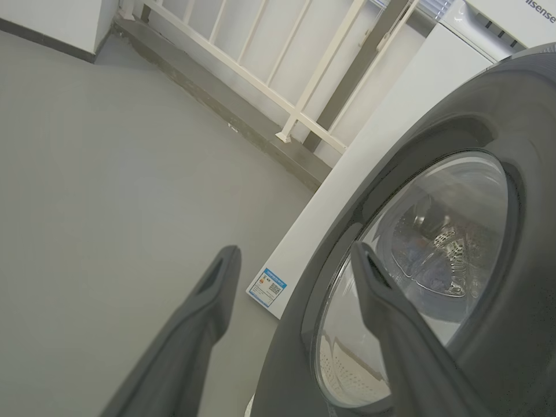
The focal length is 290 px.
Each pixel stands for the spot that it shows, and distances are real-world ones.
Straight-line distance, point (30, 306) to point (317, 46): 109.9 centimeters.
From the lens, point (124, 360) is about 51.5 centimeters away.
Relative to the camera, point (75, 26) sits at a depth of 101.9 centimeters.
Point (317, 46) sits 103.1 centimeters from the camera.
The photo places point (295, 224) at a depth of 57.0 centimeters.
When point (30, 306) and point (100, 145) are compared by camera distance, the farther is point (100, 145).
